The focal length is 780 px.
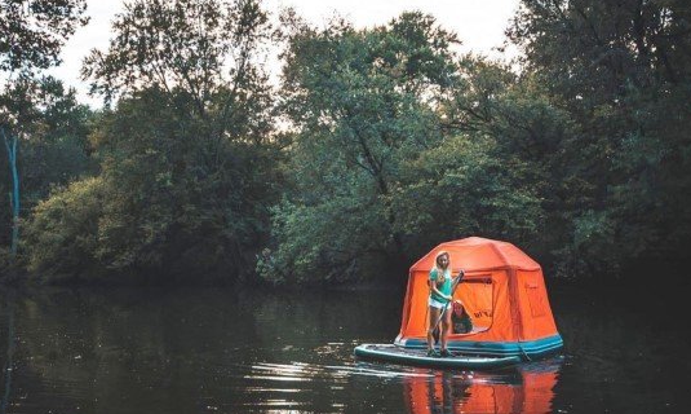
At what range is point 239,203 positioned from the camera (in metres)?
46.3

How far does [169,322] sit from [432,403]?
554 inches

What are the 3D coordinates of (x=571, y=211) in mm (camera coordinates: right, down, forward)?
(8457, 164, 29319)

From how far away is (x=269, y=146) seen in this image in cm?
4811

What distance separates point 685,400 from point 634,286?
25.3 meters

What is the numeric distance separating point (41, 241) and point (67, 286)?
3337 millimetres

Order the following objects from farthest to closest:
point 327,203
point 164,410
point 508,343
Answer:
point 327,203, point 508,343, point 164,410

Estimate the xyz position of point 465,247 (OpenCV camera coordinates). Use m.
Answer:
(2.44, 0.82, 15.89)

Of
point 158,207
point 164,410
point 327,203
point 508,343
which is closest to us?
point 164,410

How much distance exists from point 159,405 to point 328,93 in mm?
24085

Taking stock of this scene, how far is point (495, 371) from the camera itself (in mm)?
13319

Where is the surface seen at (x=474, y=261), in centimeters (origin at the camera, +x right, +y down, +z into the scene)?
(258, 109, 1562)

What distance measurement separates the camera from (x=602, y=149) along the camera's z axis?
29.6 metres

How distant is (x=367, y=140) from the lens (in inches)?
1298

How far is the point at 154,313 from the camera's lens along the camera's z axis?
26.8m

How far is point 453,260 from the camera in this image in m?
15.9

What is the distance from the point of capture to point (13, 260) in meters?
51.1

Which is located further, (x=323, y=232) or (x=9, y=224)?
(x=9, y=224)

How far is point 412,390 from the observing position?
11.5 metres

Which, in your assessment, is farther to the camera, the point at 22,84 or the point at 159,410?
the point at 22,84

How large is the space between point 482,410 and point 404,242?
84.7 ft

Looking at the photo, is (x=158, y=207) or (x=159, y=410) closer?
(x=159, y=410)

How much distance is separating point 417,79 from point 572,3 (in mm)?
8517
